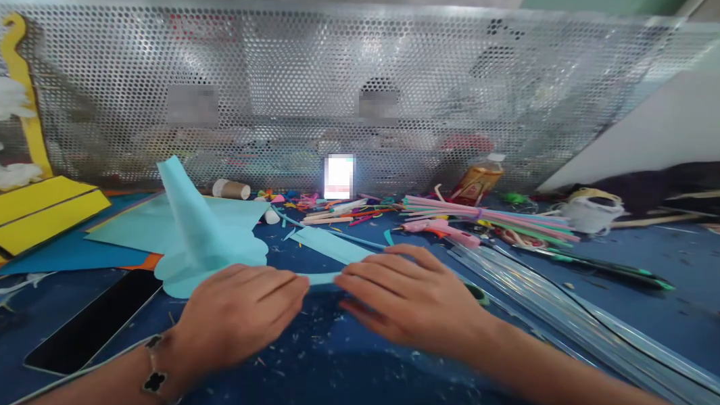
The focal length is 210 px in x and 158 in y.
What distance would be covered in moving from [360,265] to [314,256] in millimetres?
176

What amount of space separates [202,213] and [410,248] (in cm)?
24.9

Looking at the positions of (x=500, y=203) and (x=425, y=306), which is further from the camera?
(x=500, y=203)

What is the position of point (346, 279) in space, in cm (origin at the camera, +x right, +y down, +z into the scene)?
(-1.5, 10.2, 21.9)

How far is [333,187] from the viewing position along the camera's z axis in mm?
539

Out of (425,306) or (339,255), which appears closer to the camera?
(425,306)

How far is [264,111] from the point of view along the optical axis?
3.081ft

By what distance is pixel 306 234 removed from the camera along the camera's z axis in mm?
424

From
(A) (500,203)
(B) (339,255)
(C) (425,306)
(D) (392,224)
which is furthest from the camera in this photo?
(A) (500,203)

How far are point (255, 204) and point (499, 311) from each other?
1.538ft

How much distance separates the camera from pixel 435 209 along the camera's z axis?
542 mm

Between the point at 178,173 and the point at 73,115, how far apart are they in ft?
3.90

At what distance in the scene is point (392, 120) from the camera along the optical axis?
978mm

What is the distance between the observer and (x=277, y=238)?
0.40 m

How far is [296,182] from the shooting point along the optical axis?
0.63 m

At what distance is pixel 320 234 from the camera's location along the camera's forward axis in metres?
0.43

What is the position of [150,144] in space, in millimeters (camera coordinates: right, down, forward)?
(-895, -331, 713)

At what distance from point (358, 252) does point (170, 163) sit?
1.140 feet

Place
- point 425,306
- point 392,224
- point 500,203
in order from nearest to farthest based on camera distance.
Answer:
point 425,306 → point 392,224 → point 500,203

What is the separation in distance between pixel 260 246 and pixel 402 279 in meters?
0.26

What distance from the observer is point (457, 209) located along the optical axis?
1.788 ft

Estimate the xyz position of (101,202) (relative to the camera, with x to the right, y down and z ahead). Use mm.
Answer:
(-528, 3, 321)
